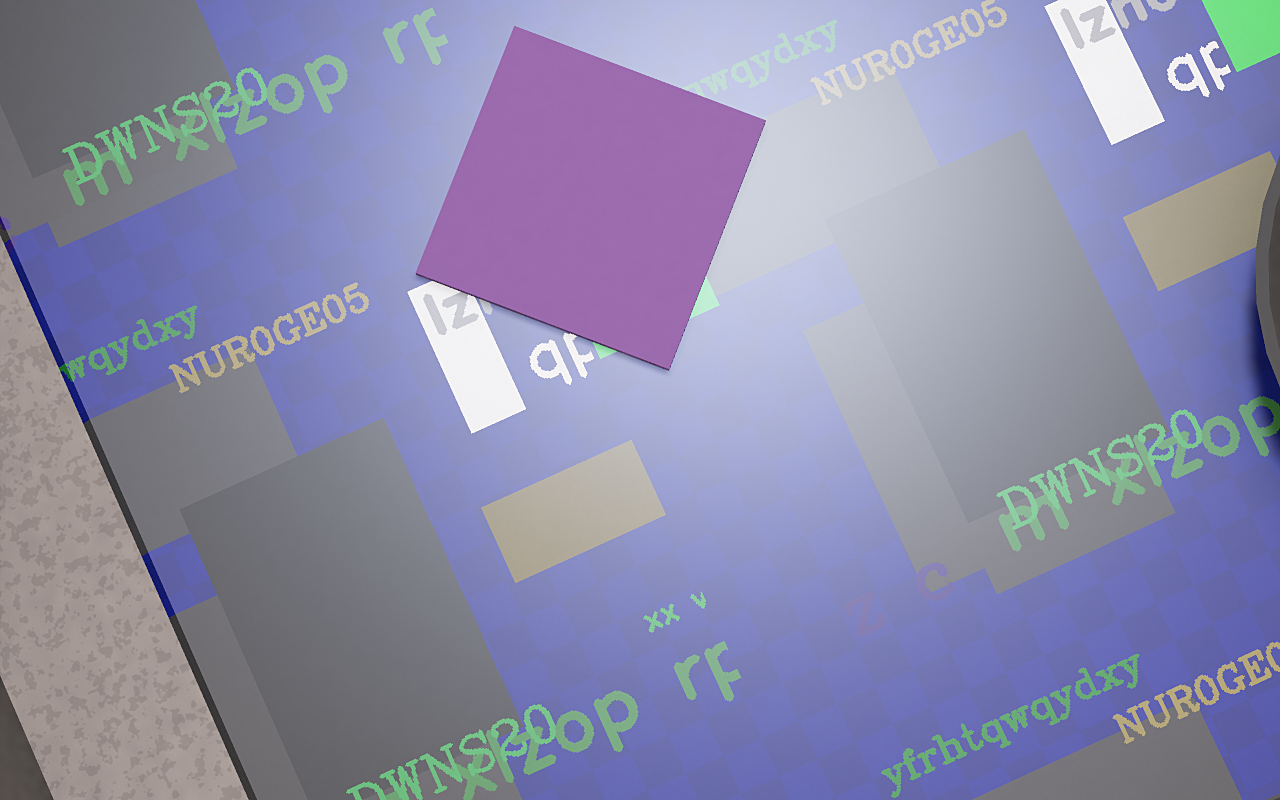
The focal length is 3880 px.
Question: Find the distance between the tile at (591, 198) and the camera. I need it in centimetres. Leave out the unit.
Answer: 92.3

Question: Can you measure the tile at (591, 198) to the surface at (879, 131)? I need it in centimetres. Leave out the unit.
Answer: 7.1

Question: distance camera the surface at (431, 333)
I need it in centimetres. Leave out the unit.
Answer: 92.1

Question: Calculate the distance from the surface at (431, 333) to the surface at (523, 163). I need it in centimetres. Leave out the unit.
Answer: 4.6

